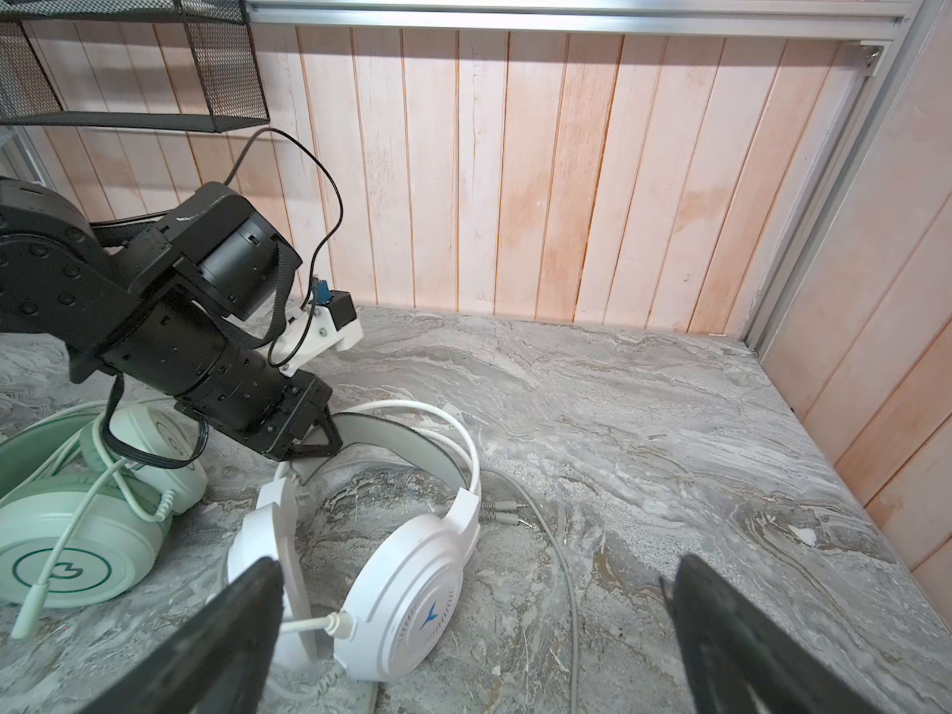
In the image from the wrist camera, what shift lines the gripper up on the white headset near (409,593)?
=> 3.5 cm to the left and 12.9 cm down.
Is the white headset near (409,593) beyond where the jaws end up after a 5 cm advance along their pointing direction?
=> Yes
